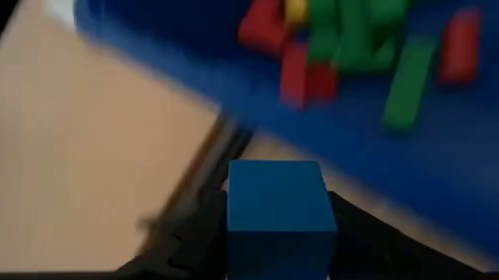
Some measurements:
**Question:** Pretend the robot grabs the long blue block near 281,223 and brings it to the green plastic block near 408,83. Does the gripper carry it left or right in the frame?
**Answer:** Right

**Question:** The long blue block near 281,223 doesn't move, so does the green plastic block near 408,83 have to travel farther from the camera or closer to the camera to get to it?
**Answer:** Closer

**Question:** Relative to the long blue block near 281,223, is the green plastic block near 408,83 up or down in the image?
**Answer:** Up

